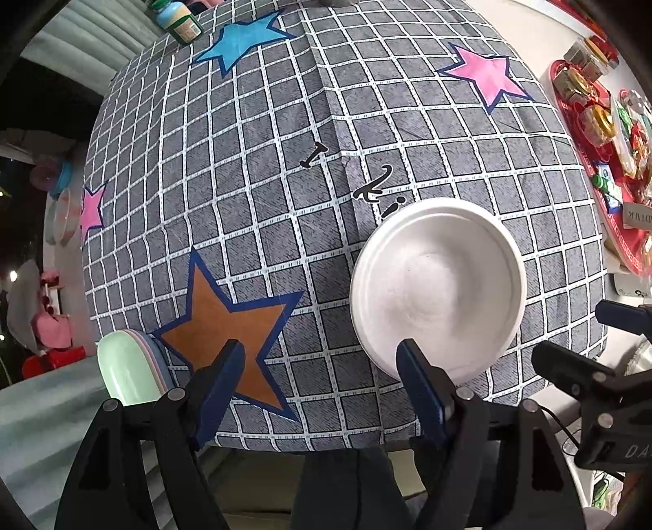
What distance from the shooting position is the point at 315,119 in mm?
264

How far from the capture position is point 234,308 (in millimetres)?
285

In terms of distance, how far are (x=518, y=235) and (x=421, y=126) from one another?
0.558 ft

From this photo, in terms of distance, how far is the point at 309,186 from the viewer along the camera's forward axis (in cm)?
26.7

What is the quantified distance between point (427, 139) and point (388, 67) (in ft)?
0.418

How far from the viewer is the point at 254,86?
0.278m

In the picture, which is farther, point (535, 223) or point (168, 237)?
point (168, 237)

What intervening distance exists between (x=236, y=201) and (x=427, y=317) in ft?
0.823

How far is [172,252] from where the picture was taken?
30.2 centimetres

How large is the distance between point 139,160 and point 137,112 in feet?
0.463

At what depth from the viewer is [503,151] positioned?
0.223m

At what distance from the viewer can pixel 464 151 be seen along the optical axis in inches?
9.21

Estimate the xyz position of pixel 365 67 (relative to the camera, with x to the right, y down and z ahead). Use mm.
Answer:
(57, -278, 249)

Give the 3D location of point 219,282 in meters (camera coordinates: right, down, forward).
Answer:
(-0.126, 0.010, 0.287)

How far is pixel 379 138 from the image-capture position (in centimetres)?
25.2

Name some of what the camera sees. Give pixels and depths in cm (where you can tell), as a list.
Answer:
- white round plate [438, 287]
- bottle [179, 20]
- red tray [628, 228]
- grey checked tablecloth [285, 183]: 27.0 cm
